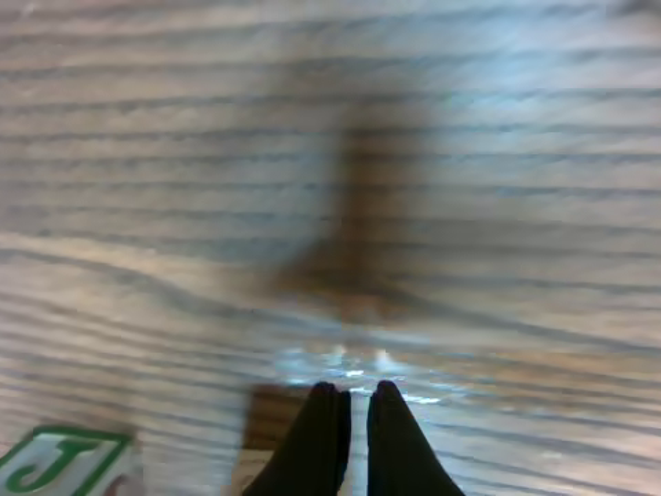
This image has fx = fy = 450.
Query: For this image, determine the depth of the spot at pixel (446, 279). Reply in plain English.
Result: The camera sees the spot at pixel (446, 279) at a depth of 11.0 cm.
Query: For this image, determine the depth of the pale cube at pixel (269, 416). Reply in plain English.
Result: The camera sees the pale cube at pixel (269, 416) at a depth of 12.4 cm.
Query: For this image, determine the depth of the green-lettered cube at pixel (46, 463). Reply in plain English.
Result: The camera sees the green-lettered cube at pixel (46, 463) at a depth of 11.8 cm.
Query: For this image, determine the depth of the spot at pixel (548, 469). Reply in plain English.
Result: The camera sees the spot at pixel (548, 469) at a depth of 11.9 cm.
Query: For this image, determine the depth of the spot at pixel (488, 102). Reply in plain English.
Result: The camera sees the spot at pixel (488, 102) at a depth of 10.0 cm.
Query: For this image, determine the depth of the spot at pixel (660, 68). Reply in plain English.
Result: The camera sees the spot at pixel (660, 68) at a depth of 9.5 cm.
